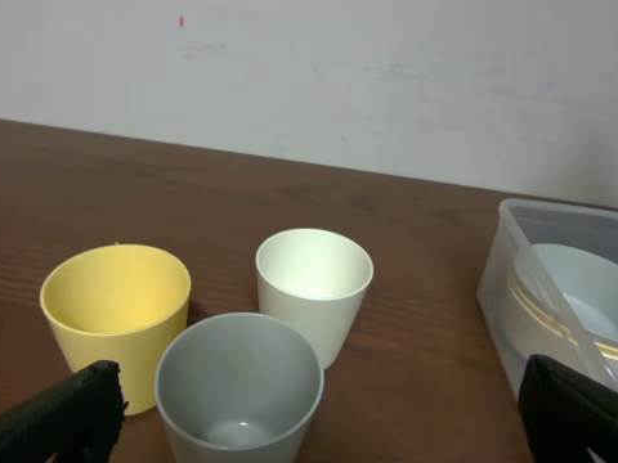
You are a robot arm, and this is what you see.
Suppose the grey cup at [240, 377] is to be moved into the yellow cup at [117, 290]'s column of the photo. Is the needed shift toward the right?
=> No
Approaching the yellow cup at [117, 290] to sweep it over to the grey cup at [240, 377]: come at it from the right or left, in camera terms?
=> Left
